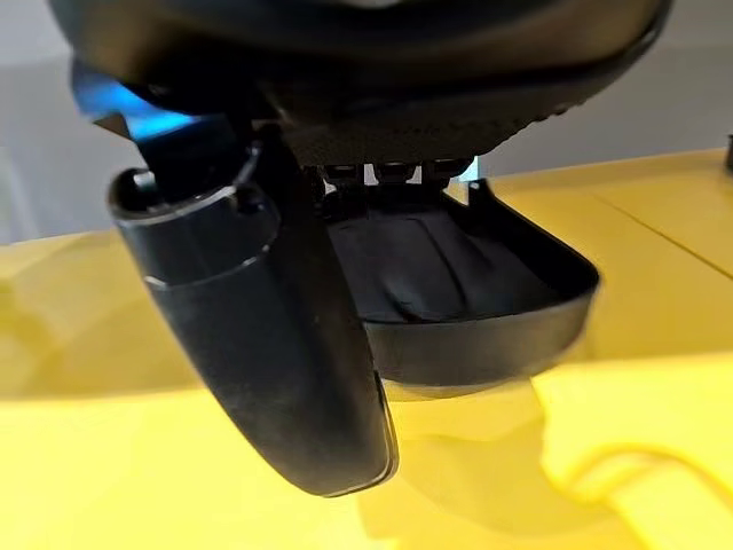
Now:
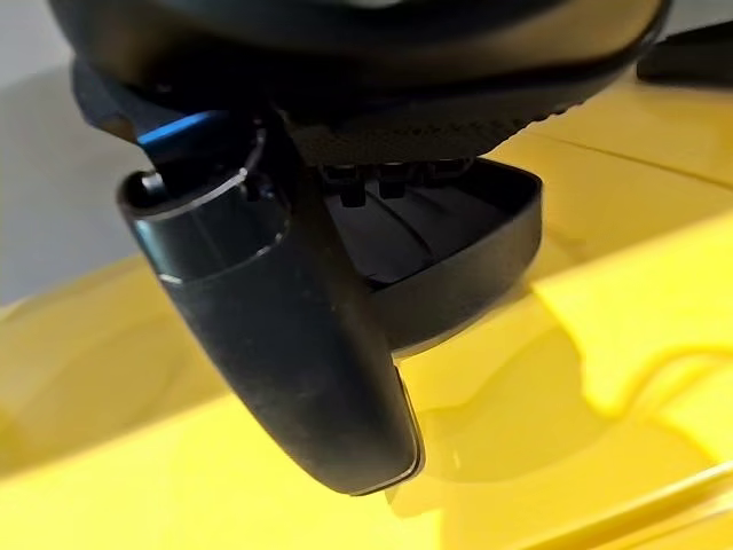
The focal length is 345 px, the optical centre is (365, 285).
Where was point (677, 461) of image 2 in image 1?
out of view
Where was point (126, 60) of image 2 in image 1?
on the gripper
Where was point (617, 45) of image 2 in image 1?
on the gripper
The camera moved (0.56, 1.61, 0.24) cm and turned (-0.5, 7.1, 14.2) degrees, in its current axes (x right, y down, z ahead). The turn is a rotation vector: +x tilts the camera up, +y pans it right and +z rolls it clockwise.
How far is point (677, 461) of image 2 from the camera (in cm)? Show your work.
Match in image 1: out of view, so can't triangulate
Depth ≈ 11.1 cm
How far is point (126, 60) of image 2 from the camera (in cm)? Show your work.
Match in image 1: it moves with the camera, so can't triangulate
Depth ≈ 4.8 cm
